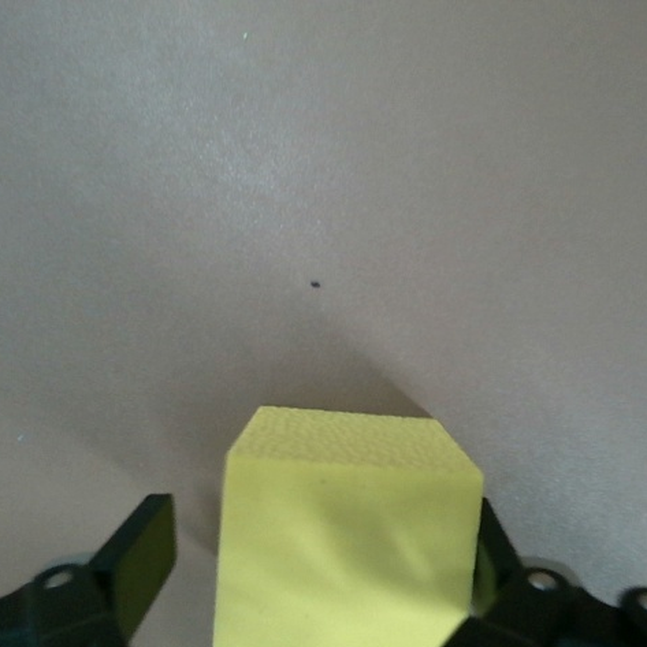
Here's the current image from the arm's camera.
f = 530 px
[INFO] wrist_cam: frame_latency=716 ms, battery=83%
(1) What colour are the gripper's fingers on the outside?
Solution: They are black.
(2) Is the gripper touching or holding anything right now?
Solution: The block is between its fingers and appears to be touching the right one, while there is a gap on the left.
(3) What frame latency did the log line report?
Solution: The log line reported a frame latency of 716 ms.
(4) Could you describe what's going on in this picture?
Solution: A yellow block sits between the two black fingers of a gripper at the bottom of the view. Beneath it is a plain greyish-brown surface with a few tiny specks on it. The block casts a soft shadow on the surface.
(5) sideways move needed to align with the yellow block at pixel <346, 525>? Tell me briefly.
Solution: Maybe 1.0cm to the right.
